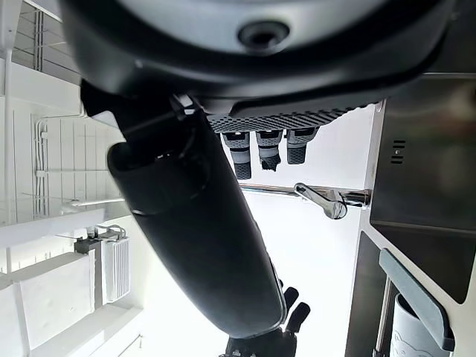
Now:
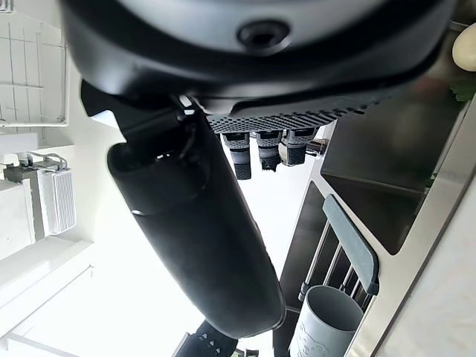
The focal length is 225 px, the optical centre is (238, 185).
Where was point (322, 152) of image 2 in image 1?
[367, 202]
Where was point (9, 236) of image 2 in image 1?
[73, 305]
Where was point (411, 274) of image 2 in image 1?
out of view
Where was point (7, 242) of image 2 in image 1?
[71, 312]
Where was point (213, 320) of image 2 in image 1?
on the gripper
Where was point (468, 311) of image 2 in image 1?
out of view
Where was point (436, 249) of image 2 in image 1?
out of view
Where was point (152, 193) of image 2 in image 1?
on the gripper
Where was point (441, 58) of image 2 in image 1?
[466, 103]
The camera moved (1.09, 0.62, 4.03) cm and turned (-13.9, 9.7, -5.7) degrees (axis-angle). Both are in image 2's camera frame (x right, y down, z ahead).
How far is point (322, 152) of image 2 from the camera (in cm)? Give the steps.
In image 1: (367, 202)
Lens distortion: small
Without the rotation = (367, 202) rotated by (13.9, -9.7, 5.7) degrees = (321, 158)
Parallax in y = 158 - 152 = 6 px, too small to triangulate
Depth by eye ≈ 44.5 cm
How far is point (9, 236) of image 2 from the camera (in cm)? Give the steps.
In image 1: (73, 305)
Lens distortion: small
Without the rotation = (73, 305) rotated by (13.9, -9.7, 5.7) degrees = (16, 235)
Parallax in x = 16 - 9 = 7 px, too small to triangulate
Depth by eye ≈ 133.8 cm
